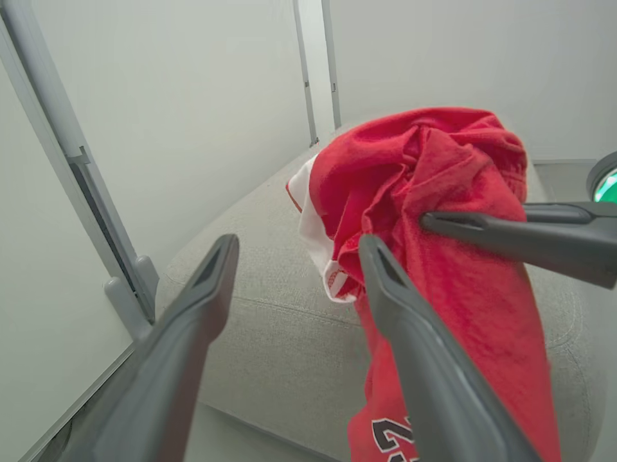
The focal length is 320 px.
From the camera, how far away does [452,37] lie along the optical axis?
1092 mm

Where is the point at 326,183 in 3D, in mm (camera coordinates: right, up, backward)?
(10, 28, -184)

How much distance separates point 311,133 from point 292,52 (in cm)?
36.2

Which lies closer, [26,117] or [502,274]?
[502,274]

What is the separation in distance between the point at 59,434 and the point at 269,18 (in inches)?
51.81

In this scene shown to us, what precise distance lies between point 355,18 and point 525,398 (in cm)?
138.8

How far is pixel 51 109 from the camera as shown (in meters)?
0.53

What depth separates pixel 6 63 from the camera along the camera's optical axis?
0.45 m

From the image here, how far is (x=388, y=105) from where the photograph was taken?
1.29 m

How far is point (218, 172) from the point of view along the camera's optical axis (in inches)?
36.51

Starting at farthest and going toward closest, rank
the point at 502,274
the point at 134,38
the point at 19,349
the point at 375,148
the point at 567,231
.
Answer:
the point at 134,38, the point at 19,349, the point at 375,148, the point at 502,274, the point at 567,231

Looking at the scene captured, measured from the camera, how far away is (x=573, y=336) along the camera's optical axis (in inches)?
10.73

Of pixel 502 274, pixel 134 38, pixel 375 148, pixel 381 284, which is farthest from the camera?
pixel 134 38

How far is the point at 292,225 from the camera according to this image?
46.1 cm

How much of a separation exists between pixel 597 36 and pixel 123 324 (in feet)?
5.17

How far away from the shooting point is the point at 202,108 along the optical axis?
0.84 meters

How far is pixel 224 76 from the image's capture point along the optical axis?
91.1 centimetres

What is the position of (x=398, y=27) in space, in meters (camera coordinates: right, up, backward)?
(0.338, 0.762, -1.141)

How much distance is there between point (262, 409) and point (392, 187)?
383mm

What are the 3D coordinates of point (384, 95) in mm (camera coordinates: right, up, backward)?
(312, 560, -1281)

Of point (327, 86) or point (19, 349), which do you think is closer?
point (19, 349)

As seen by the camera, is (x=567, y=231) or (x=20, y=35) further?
(x=20, y=35)

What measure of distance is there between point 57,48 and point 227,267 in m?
0.67
